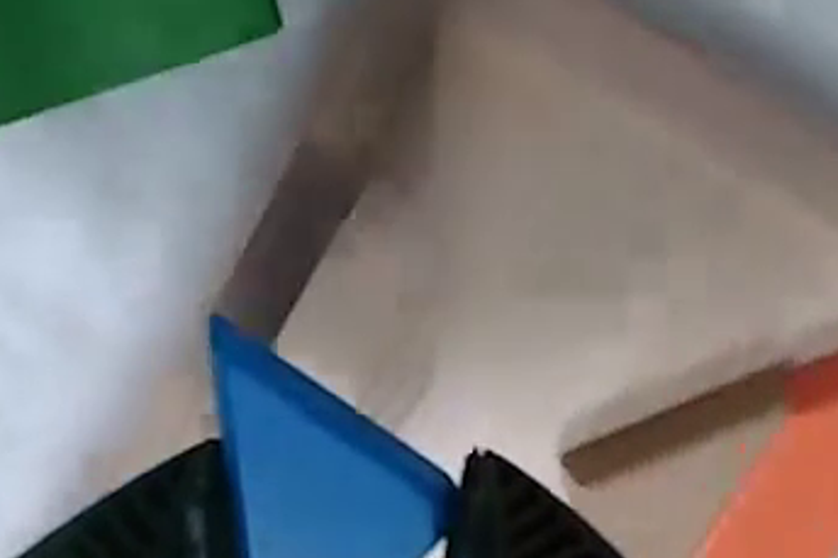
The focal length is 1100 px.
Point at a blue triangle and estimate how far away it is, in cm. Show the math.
Location: (339, 505)
Edge pixels: (237, 518), (452, 489)
Apparent size = sqrt((452 - 237)^2 + (518 - 489)^2) = 217 px
Actual size: about 2.2 cm
Distance from the camera = focal length * actual size / apparent size = 1100 * 2.2 / 217 = 11.2 cm
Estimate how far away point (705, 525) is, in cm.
17.1
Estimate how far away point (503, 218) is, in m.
0.142
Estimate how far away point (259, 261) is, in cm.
13.4
